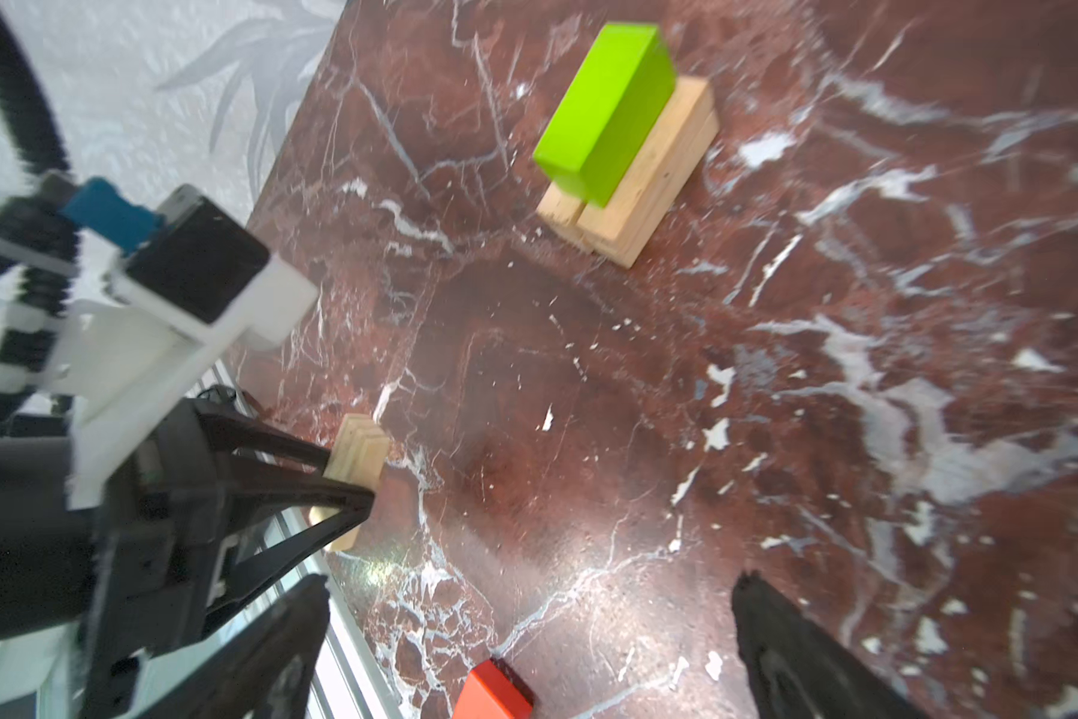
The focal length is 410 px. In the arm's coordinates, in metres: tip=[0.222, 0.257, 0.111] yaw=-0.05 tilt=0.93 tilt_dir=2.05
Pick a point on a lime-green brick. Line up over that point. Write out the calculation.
Lime-green brick: pixel (608, 118)
Where the gripper would land: (655, 547)
Error right in the image ≈ 0.015 m (as if seen from straight overhead; perspective puts the point's pixel left of the landing spot)
Error up in the image ≈ 0.158 m
Image right, in the arm's axes = (cos(yaw), sin(yaw)) = (cos(-0.05), sin(-0.05)) = (0.999, -0.050)
Image up, in the arm's axes = (-sin(yaw), cos(yaw)) = (0.050, 0.999)
Move = error right × image right + error up × image up = 0.015 × (0.999, -0.050) + 0.158 × (0.050, 0.999) = (0.023, 0.157) m
New position = tip + move = (0.222, 0.257) + (0.023, 0.157) = (0.245, 0.414) m
Distance to move = √(0.023² + 0.157²) = 0.159 m
Lined up before moving (within 0.02 m)? 0.159 ≥ 0.02, so no
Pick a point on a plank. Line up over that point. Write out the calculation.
Plank: pixel (354, 453)
Where the gripper would land: (655, 547)
Error right in the image ≈ -0.127 m
Error up in the image ≈ 0.040 m
Image right, in the arm's axes = (cos(yaw), sin(yaw)) = (cos(-0.05), sin(-0.05)) = (0.999, -0.050)
Image up, in the arm's axes = (-sin(yaw), cos(yaw)) = (0.050, 0.999)
Move = error right × image right + error up × image up = -0.127 × (0.999, -0.050) + 0.040 × (0.050, 0.999) = (-0.125, 0.046) m
New position = tip + move = (0.222, 0.257) + (-0.125, 0.046) = (0.097, 0.303) m
Distance to move = √((-0.125)² + 0.046²) = 0.133 m
Lined up before moving (within 0.02 m)? 0.133 ≥ 0.02, so no
